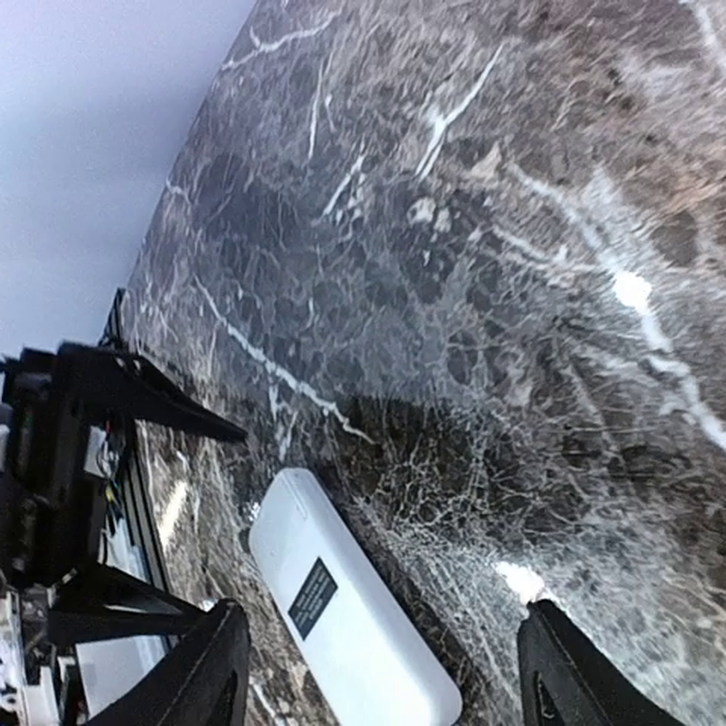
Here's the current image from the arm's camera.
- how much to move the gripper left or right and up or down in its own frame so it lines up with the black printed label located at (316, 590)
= left 2.8 cm / down 7.8 cm
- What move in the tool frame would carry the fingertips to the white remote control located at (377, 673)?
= left 0.3 cm / down 8.1 cm / forward 3.6 cm
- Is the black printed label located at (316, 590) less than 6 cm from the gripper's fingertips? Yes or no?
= no
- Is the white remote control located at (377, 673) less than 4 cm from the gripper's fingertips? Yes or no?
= no
